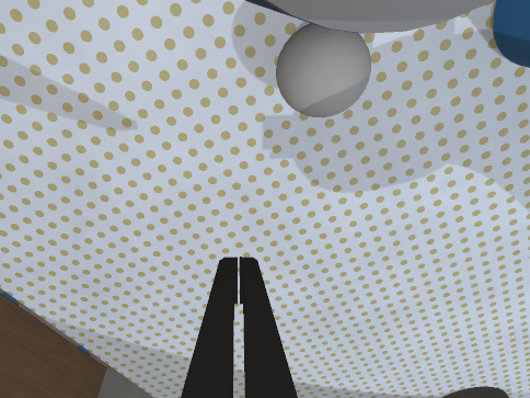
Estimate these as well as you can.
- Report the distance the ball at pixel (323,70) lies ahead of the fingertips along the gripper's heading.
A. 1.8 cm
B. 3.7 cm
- B
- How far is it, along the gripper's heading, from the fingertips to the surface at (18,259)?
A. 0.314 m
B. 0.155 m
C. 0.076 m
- C
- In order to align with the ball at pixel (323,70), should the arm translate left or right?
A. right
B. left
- A
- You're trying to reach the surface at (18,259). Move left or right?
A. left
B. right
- A
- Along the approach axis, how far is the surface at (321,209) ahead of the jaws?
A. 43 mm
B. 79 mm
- B
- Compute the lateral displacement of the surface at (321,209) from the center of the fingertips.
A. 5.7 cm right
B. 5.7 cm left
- A
